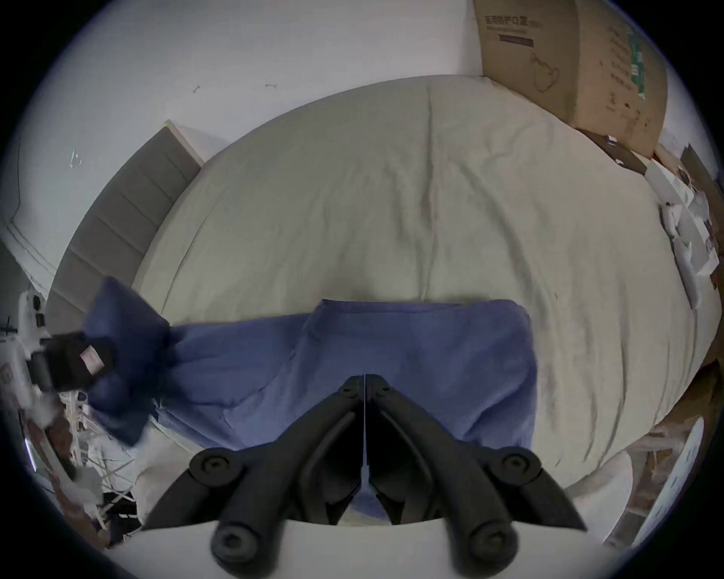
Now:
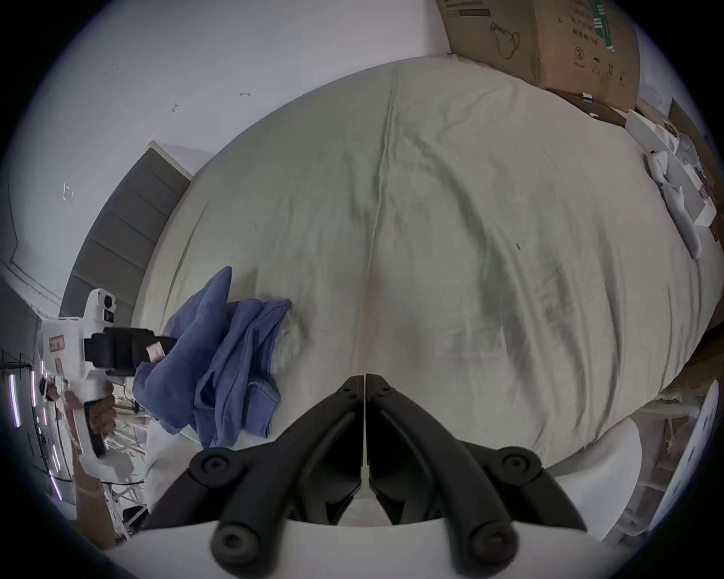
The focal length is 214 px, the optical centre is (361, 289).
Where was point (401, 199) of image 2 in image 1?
[451, 231]
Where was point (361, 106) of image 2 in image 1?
[399, 119]
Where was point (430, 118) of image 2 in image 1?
[474, 146]
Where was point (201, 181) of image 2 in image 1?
[215, 170]
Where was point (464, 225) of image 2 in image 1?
[513, 269]
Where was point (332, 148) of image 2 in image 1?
[371, 159]
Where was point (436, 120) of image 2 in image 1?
[481, 150]
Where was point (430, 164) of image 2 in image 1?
[478, 198]
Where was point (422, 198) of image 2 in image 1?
[473, 234]
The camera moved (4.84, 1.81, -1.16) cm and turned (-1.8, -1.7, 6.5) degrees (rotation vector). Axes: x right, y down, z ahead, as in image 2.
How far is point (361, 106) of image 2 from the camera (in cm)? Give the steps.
Match in image 1: (399, 119)
Lens distortion: too large to triangulate
Depth by eye ≈ 35.1 cm
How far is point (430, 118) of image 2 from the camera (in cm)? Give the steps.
Match in image 1: (474, 146)
Lens distortion: too large to triangulate
Depth by eye ≈ 25.3 cm
